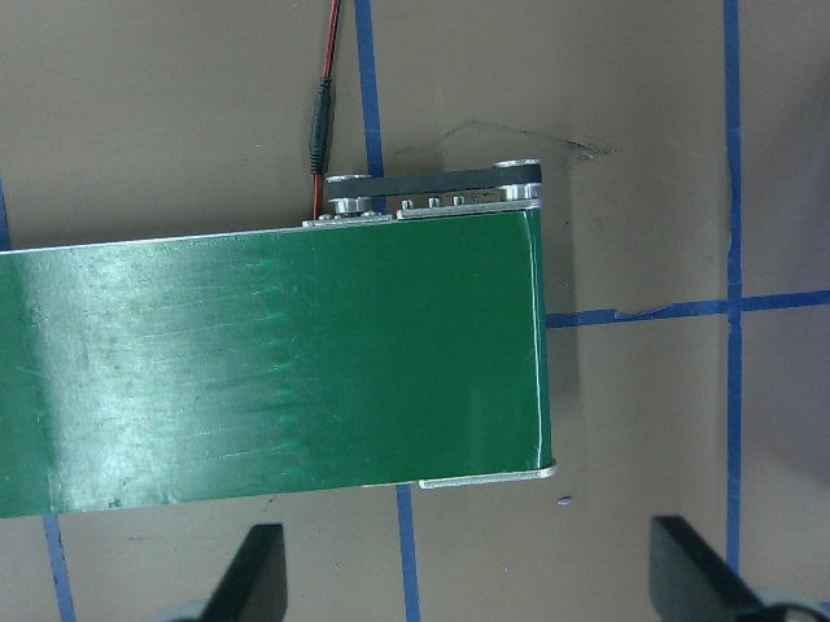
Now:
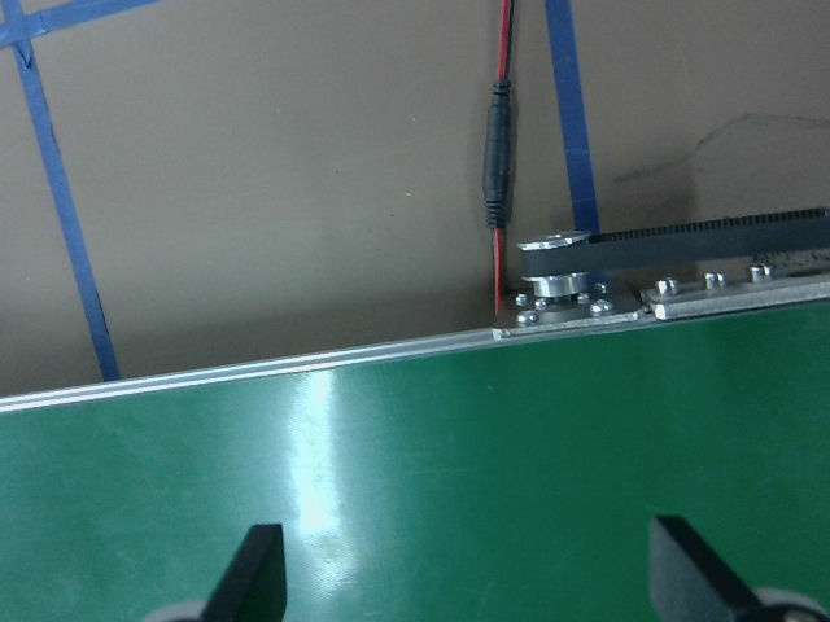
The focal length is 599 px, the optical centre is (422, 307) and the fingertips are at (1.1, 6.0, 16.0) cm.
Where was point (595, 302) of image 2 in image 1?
[367, 211]
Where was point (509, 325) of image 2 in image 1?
[313, 219]
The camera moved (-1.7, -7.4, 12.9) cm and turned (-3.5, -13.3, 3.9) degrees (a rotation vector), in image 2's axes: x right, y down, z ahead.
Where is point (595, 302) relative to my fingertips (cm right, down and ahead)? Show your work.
Match in image 1: (367, 211)
Lens distortion: small
With the camera's turn undone = (367, 211) rotated by (3.5, 13.3, -3.9) degrees = (499, 172)
Shift in y = 172 - 302 = -130 px
Pixels from centre = 172 - 307 = -135 px
Depth = (focal length × move down - pixels from centre × move ahead) / shift = (599 × (-7.4) - (-135) × 12.9) / (-130) = (-4432.6 - (-1741.5)) / (-130) = -2691.1 / (-130) = 20.7 cm
Right of the camera = (x - centre x) × depth / focal length = (595 - 422) × 20.7 / 599 = 6.0 cm
Down from the camera = (y - centre y) × depth / focal length = (302 - 307) × 20.7 / 599 = -0.2 cm
From the fingertips = (right, down, depth) - fingertips = (6.0, -0.2, 20.7) - (1.1, 6.0, 16.0) = (4.9, -6.2, 4.7) cm
Would the fingertips close on that exact spot? no
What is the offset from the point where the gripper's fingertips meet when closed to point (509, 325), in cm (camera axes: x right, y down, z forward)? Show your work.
Match in image 1: (313, 219)
Lens distortion: small
With the camera's turn undone = (313, 219) rotated by (3.5, 13.3, -3.9) degrees = (446, 186)
Shift in y = 186 - 325 = -139 px
Pixels from centre = 186 - 307 = -121 px
Depth = (focal length × move down - pixels from centre × move ahead) / shift = (599 × (-7.4) - (-121) × 12.9) / (-139) = (-4432.6 - (-1560.9)) / (-139) = -2871.7 / (-139) = 20.7 cm
Right of the camera = (x - centre x) × depth / focal length = (509 - 422) × 20.7 / 599 = 3.0 cm
Down from the camera = (y - centre y) × depth / focal length = (325 - 307) × 20.7 / 599 = 0.6 cm
From the fingertips = (right, down, depth) - fingertips = (3.0, 0.6, 20.7) - (1.1, 6.0, 16.0) = (1.9, -5.4, 4.7) cm
Would the fingertips close on that exact spot? no
